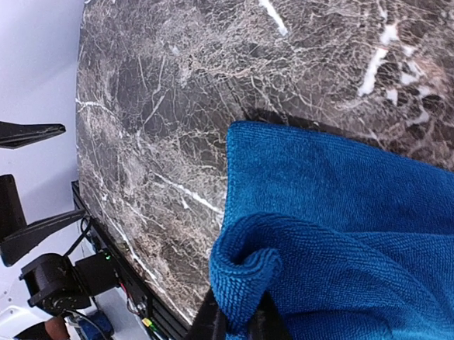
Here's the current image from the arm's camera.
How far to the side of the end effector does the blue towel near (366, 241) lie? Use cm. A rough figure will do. right by 5 centimetres
